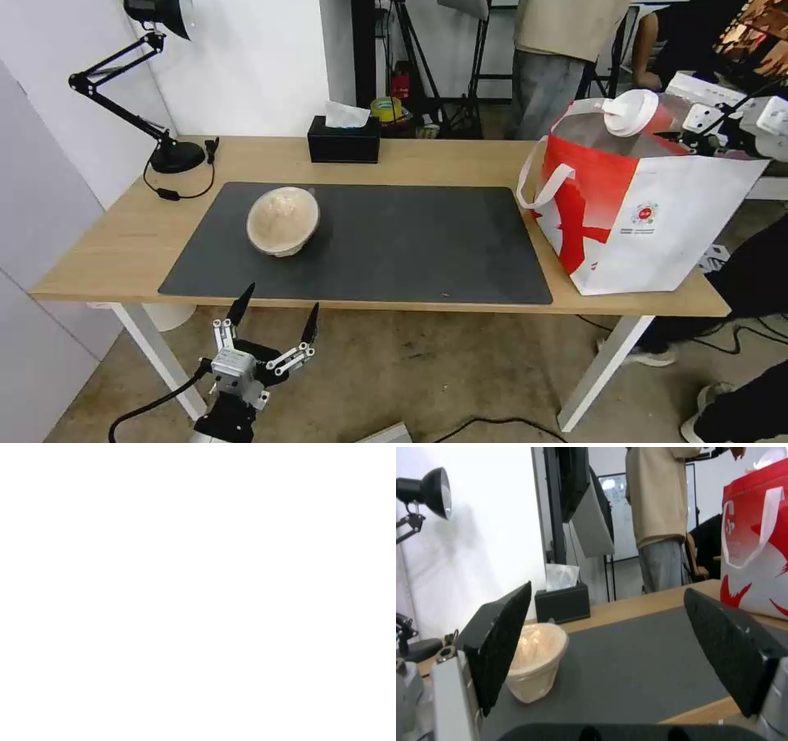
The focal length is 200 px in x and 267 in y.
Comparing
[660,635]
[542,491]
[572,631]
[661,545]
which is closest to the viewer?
[660,635]

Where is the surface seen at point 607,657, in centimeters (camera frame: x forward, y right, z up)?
(46.8, 3.5, -11.3)

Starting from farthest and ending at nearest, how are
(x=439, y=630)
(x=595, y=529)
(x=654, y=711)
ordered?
(x=595, y=529)
(x=439, y=630)
(x=654, y=711)

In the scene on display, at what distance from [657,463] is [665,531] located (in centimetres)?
31.3

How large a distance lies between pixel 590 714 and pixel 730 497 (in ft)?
1.742

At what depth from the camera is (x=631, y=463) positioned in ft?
4.526

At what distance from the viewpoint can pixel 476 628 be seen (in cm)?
9.1

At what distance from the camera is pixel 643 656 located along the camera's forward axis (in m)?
0.450

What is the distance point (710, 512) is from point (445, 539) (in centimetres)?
382.0

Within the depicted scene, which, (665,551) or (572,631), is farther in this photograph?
(665,551)

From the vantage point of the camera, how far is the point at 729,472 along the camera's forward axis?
336.6 cm

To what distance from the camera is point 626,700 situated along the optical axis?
0.334m

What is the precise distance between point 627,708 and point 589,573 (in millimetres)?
2850

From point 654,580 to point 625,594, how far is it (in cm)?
181.9

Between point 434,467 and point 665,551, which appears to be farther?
point 665,551

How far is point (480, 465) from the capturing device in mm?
794

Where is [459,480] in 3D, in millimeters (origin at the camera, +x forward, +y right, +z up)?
(785, -532, 340)

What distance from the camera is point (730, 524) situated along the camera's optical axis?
0.529 m

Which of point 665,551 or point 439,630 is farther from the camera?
point 665,551

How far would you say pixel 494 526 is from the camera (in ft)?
2.710

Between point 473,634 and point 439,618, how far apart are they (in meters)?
0.938

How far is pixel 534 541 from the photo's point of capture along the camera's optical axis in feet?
2.831

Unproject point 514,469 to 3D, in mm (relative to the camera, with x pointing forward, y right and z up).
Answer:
(819, -325, 385)
